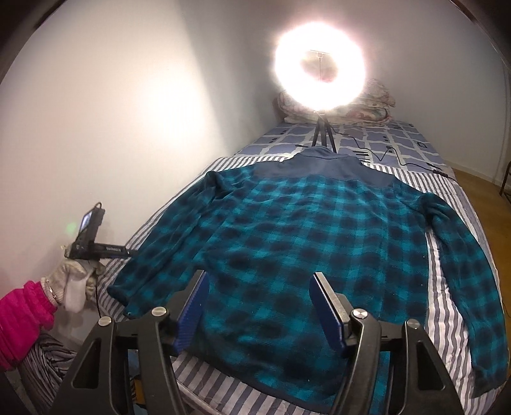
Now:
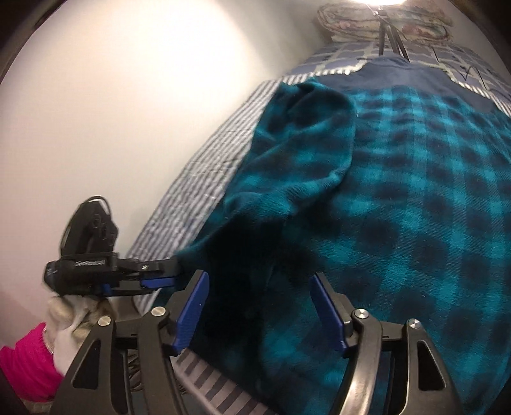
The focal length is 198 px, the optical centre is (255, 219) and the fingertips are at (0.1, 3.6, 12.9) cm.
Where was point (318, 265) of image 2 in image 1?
[234, 283]
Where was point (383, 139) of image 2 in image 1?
[286, 215]
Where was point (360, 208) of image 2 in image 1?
[261, 255]
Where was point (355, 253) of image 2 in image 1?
[255, 277]
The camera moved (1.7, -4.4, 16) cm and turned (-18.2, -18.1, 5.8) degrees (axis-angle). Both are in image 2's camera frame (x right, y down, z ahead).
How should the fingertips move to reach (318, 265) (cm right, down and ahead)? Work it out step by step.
Same point in image 1: (234, 283)
Lens distortion: small
With the camera's turn undone = (234, 283) rotated by (18.2, 18.1, -5.8) degrees = (300, 217)
Shift in y = 217 - 265 = -48 px
Pixels from centre = 217 - 219 = -2 px
Depth = (focal length × move down - pixels from centre × move ahead) / shift = (198 × (-4.4) - (-2) × 16) / (-48) = (-871.2 - (-32)) / (-48) = -839.2 / (-48) = 17.5 cm
Right of the camera ≈ 5.9 cm
Down from the camera ≈ 4.2 cm
From the fingertips = (right, down, depth) - fingertips = (5.9, 4.2, 17.5) - (0.1, 3.6, 12.9) = (5.8, 0.6, 4.6) cm
Would the fingertips close on that exact spot? no
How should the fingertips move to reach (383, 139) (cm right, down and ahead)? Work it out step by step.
Same point in image 1: (286, 215)
Lens distortion: too large to triangulate
Estimated depth ≈ 20.8 cm
Right of the camera ≈ 17.2 cm
Down from the camera ≈ -10.8 cm
From the fingertips = (right, down, depth) - fingertips = (17.2, -10.8, 20.8) - (0.1, 3.6, 12.9) = (17.1, -14.4, 7.9) cm
Would the fingertips close on that exact spot? no
